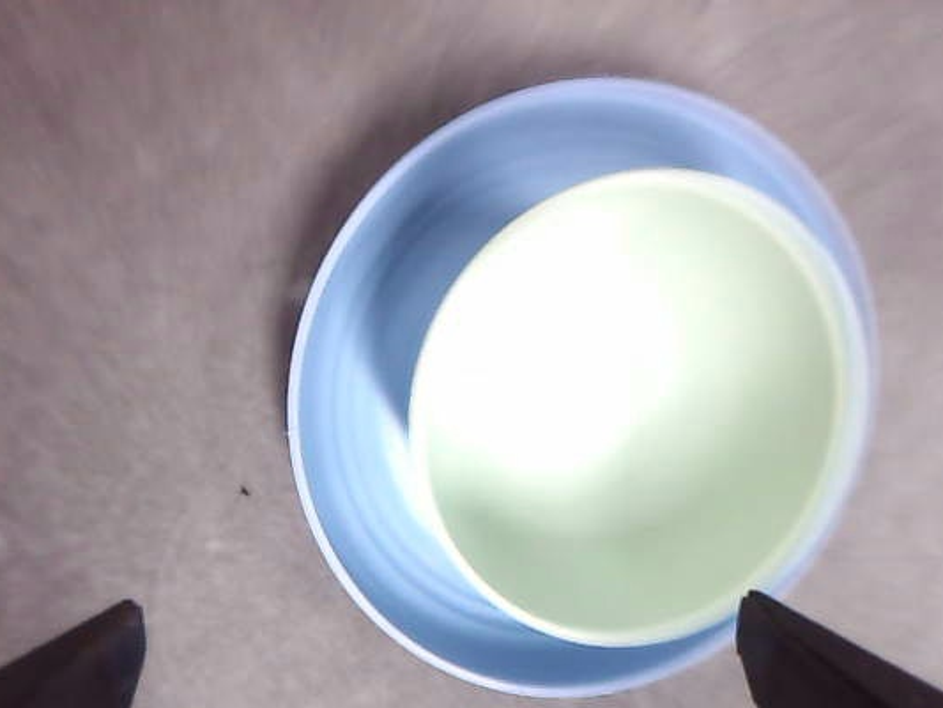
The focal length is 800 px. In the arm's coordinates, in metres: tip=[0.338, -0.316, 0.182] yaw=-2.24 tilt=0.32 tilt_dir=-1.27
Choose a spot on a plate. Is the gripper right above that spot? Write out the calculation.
Plate: at (363, 407)
Going straight down, the gripper lands at: (367, 472)
Offset right in the picture ≈ -0.001 m
Offset up in the picture ≈ 0.022 m
Picture right, in the arm's axes = (cos(yaw), sin(yaw)) = (cos(-2.24), sin(-2.24)) = (-0.620, -0.784)
Picture up, in the arm's axes = (-sin(yaw), cos(yaw)) = (0.784, -0.620)
Move = offset right × picture right + offset up × picture up = -0.001 × (-0.620, -0.784) + 0.022 × (0.784, -0.620) = (0.018, -0.013) m
New position = tip + move = (0.338, -0.316) + (0.018, -0.013) = (0.356, -0.329) m
Length of the move = √(0.018² + (-0.013)²) = 0.022 m
Lined up (within 0.02 m)? 0.022 ≥ 0.02, so no
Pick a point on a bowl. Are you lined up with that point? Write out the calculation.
Bowl: at (636, 399)
Going straight down, the gripper lands at: (367, 472)
Offset right in the picture ≈ 0.098 m
Offset up in the picture ≈ 0.023 m
Picture right, in the arm's axes = (cos(yaw), sin(yaw)) = (cos(-2.24), sin(-2.24)) = (-0.620, -0.784)
Picture up, in the arm's axes = (-sin(yaw), cos(yaw)) = (0.784, -0.620)
Move = offset right × picture right + offset up × picture up = 0.098 × (-0.620, -0.784) + 0.023 × (0.784, -0.620) = (-0.043, -0.091) m
New position = tip + move = (0.338, -0.316) + (-0.043, -0.091) = (0.295, -0.407) m
Length of the move = √((-0.043)² + (-0.091)²) = 0.101 m
Lined up (within 0.02 m)? 0.101 ≥ 0.02, so no
